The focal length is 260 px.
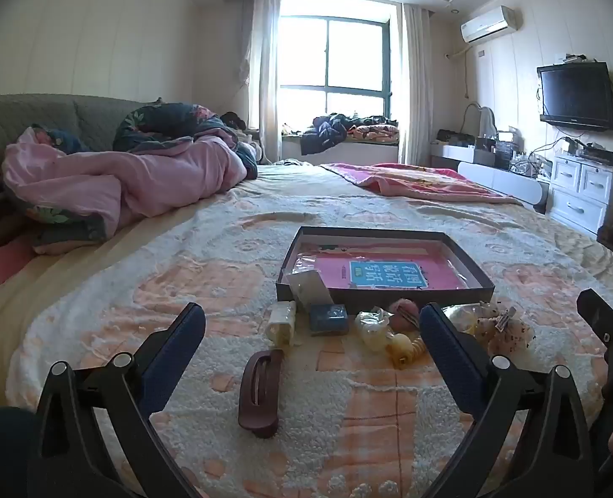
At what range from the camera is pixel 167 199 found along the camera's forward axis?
717 mm

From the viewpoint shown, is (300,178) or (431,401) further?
(300,178)

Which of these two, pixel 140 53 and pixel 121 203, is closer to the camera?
pixel 121 203

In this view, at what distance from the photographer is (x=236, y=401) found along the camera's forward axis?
19.3 centimetres

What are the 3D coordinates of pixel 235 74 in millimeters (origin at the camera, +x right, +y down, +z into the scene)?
(-821, -1975, 2412)

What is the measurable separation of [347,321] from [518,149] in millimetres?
2594

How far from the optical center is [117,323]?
0.872 ft

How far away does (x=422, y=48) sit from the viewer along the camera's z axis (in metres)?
2.213

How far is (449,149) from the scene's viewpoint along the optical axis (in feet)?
7.980

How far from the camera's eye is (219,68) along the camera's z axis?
2381 millimetres

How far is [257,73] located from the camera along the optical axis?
7.622ft

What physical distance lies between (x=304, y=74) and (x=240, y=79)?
0.992 metres

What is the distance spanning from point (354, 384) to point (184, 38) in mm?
3323

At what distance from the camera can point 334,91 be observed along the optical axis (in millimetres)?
3055

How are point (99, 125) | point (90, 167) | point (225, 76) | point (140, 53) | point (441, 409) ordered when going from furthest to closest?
1. point (225, 76)
2. point (140, 53)
3. point (99, 125)
4. point (90, 167)
5. point (441, 409)

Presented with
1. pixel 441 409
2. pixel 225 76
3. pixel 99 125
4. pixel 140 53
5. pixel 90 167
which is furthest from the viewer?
pixel 225 76

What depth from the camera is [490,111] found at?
2.009 m

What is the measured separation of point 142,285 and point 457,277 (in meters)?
0.529

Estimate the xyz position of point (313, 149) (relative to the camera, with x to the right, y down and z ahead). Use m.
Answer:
(0.077, -1.128, 2.812)

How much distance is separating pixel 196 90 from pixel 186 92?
178 millimetres

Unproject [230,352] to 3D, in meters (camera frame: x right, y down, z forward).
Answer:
(-0.079, 0.109, 0.250)

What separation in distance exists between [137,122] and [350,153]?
7.796 ft

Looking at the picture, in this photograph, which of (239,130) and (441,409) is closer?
(441,409)
